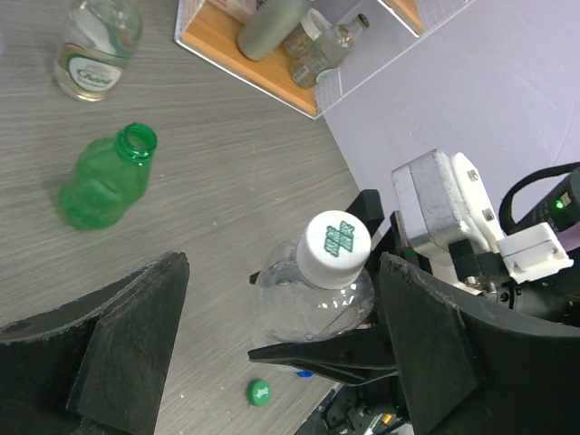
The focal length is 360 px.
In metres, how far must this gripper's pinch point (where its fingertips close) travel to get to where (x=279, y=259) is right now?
0.045

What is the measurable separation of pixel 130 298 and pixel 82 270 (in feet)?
1.009

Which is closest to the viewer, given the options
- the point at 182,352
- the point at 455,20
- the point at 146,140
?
the point at 146,140

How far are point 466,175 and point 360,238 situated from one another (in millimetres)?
54

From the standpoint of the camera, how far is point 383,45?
62.8 cm

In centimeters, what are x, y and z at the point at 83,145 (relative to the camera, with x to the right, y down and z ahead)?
(-23.3, -8.3, 39.7)

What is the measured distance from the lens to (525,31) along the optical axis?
546 millimetres

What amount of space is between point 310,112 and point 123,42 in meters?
0.415

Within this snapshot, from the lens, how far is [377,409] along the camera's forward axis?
0.516 metres

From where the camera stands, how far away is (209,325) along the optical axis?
1.396 ft

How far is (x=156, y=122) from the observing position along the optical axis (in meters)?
0.471

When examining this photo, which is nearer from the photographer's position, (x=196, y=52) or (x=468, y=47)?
(x=196, y=52)

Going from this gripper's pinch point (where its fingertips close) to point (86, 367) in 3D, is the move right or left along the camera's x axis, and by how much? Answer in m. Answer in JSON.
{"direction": "left", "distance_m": 0.040}

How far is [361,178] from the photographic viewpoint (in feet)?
2.515

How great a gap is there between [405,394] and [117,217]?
323 millimetres

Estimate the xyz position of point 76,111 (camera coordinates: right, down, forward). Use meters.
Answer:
(-0.246, -0.124, 0.404)

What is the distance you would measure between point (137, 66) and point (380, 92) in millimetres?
454

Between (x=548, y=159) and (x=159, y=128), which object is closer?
(x=159, y=128)

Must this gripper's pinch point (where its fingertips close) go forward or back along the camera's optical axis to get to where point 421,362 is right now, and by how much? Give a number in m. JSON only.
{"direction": "back", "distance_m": 0.044}

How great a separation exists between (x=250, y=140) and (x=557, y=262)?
19.84 inches

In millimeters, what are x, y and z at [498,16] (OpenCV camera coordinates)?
(331, -323, 560)

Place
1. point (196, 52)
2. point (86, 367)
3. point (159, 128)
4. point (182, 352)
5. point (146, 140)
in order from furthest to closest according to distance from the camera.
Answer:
point (196, 52) > point (159, 128) > point (182, 352) > point (146, 140) > point (86, 367)

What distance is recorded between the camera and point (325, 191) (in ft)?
2.207

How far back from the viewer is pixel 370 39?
64.7 cm

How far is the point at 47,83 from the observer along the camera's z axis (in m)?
0.393

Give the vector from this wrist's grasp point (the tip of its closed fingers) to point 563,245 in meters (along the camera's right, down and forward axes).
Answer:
(0.139, -0.005, 0.026)

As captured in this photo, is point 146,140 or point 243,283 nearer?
point 146,140
